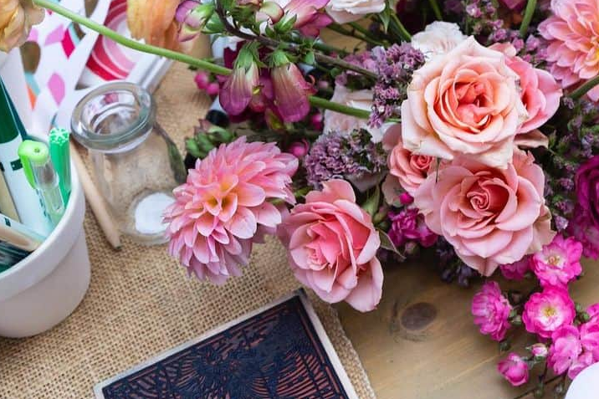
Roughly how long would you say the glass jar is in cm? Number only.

7.9

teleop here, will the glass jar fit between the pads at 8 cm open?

Yes.

